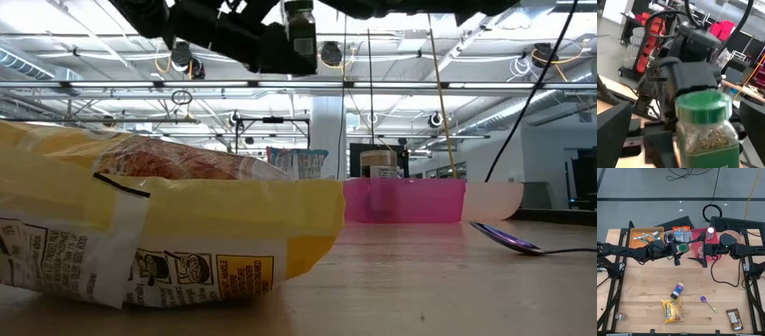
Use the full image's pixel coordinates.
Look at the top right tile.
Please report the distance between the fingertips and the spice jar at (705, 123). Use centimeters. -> approx. 2.0 cm
